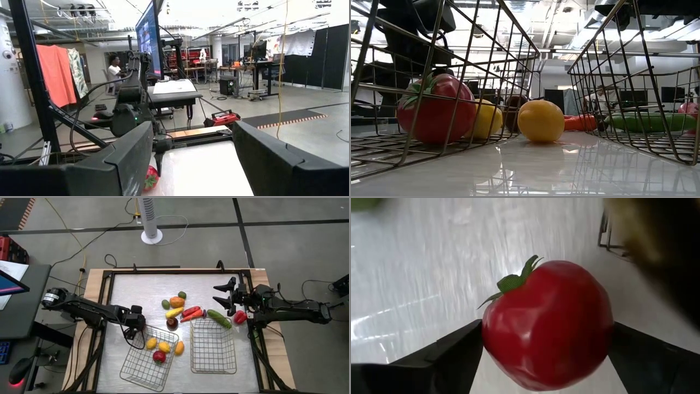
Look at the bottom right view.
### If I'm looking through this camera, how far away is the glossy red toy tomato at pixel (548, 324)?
7.3 centimetres

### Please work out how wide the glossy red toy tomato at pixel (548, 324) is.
6.4 centimetres

